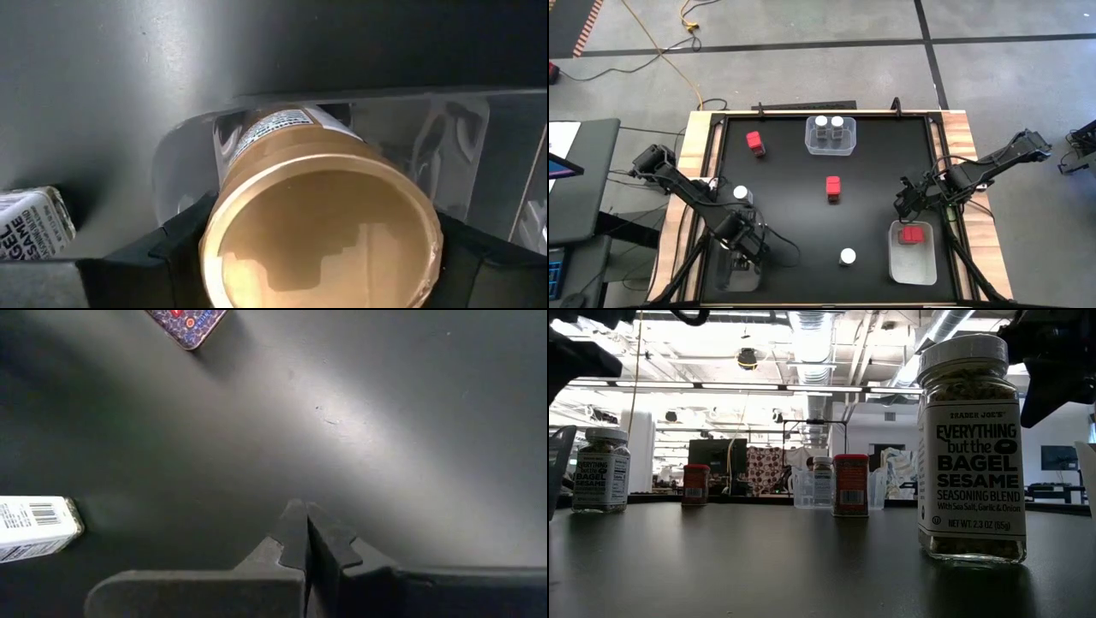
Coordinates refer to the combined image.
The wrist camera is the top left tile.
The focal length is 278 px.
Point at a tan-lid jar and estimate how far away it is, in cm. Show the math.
Pixel: (320, 227)
Opposite edges: (214, 206), (432, 206)
Apparent size = 432 − 214 = 218 px
True size ≈ 5.6 cm
Distance from the camera = focal length × true size ÷ apparent size = 278 × 5.6 ÷ 218 = 7.1 cm
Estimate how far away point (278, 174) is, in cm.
6.6
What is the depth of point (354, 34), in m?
0.164
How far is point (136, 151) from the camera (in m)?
0.180
